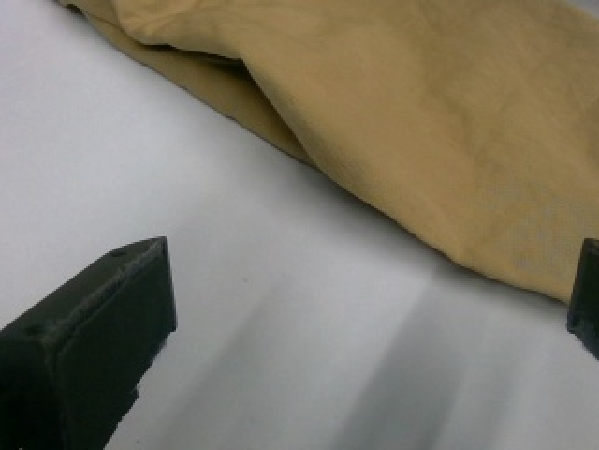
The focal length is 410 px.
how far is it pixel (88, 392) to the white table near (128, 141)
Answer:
It's about 11.6 cm.
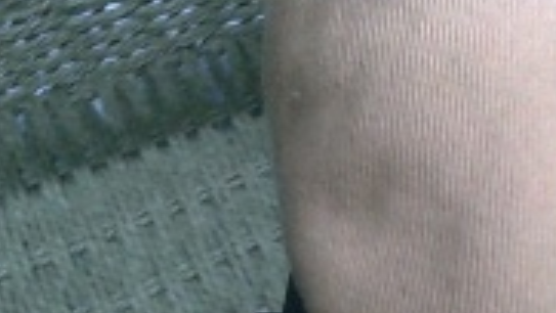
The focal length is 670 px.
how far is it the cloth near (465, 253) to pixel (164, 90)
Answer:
It's about 22.6 cm.
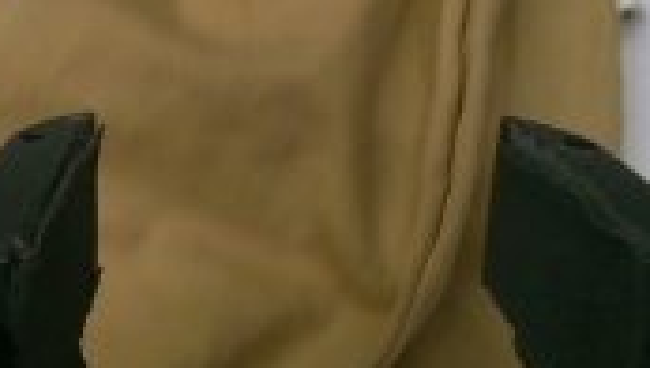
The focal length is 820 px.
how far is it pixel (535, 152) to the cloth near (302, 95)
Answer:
It's about 10.2 cm.
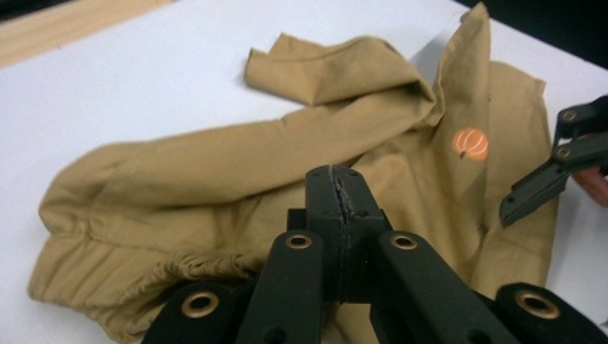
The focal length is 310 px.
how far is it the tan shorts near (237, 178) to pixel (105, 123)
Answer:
It's about 12.8 cm.
